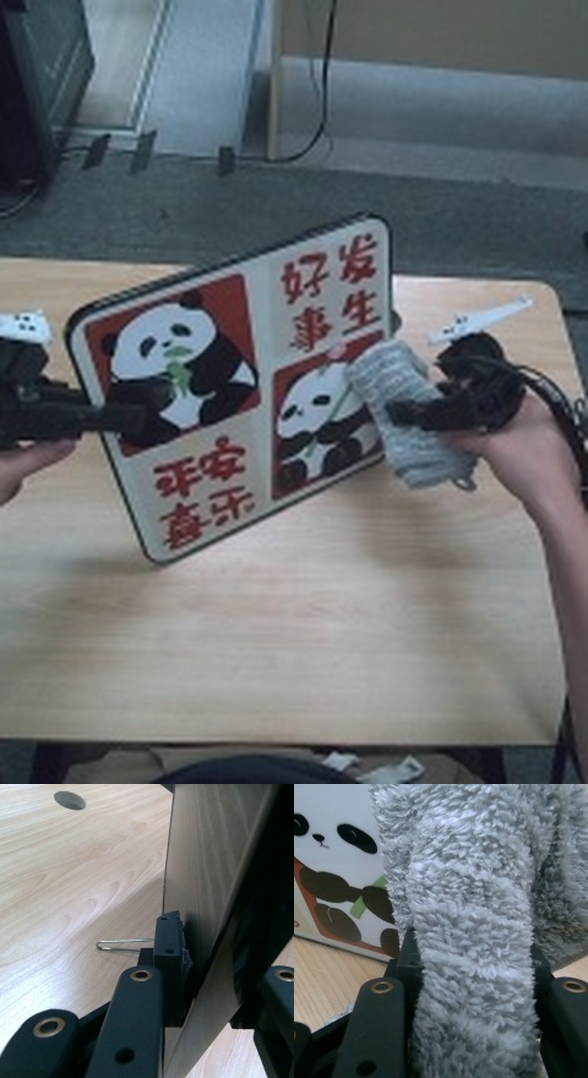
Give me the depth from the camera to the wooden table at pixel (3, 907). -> 29.1 cm
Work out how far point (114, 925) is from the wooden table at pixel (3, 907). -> 11.8 cm
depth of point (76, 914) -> 31.7 cm
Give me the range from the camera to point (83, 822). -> 42.1 cm
